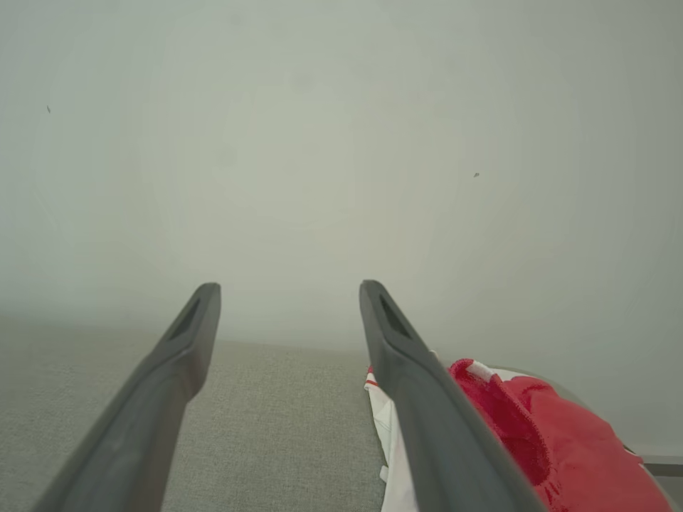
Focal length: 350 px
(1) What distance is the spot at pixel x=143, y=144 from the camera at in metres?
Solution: 0.446 metres
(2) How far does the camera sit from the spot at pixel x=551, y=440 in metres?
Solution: 0.266 metres
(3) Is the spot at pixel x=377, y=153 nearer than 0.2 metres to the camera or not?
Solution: no
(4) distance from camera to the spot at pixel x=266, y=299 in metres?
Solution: 0.522 metres
